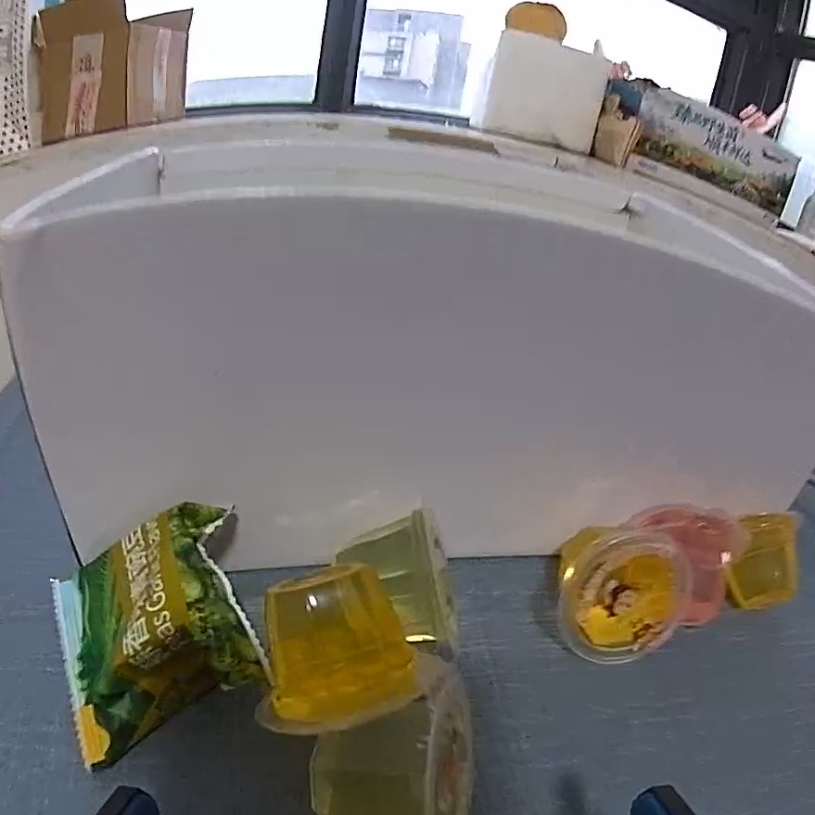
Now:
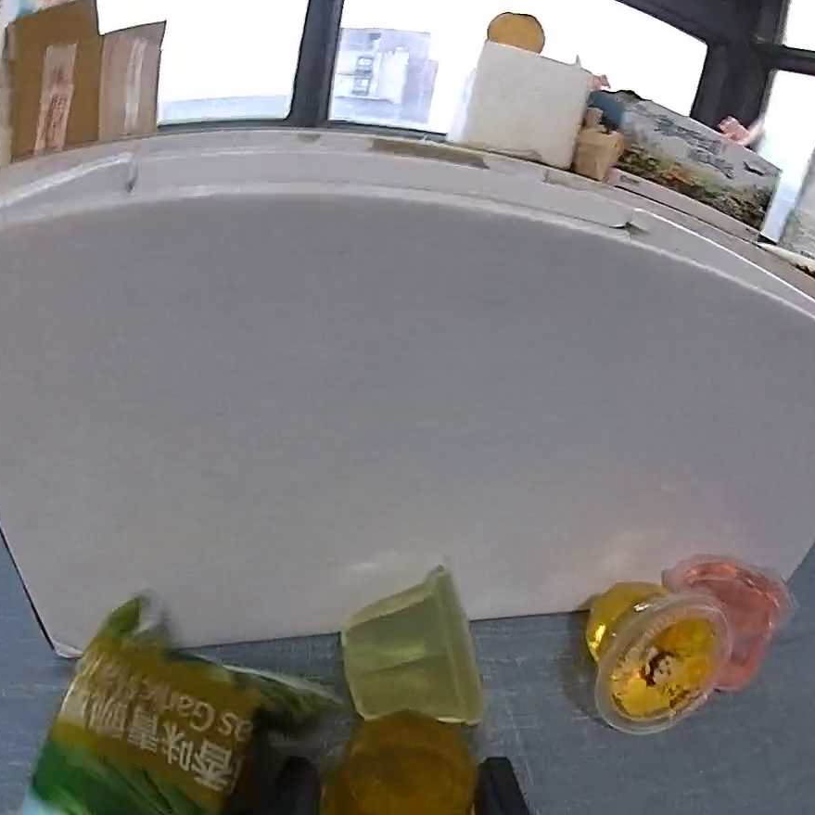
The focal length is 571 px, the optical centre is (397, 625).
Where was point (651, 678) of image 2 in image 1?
[612, 609]
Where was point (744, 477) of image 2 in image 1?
[705, 432]
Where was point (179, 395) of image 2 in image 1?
[197, 354]
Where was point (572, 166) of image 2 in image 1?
[592, 150]
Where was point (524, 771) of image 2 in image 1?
[490, 686]
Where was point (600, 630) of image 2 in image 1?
[570, 569]
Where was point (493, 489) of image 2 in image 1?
[463, 435]
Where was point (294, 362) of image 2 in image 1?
[289, 327]
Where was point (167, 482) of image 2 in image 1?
[187, 425]
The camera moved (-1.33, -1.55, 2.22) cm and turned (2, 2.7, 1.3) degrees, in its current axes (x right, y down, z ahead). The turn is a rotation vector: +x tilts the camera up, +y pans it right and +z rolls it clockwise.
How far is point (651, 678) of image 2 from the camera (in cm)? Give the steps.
In image 1: (612, 609)
Lens distortion: too large to triangulate
Depth by eye ≈ 15.0 cm
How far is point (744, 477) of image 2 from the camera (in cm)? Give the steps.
In image 1: (705, 432)
Lens distortion: too large to triangulate
Depth by eye ≈ 15.0 cm
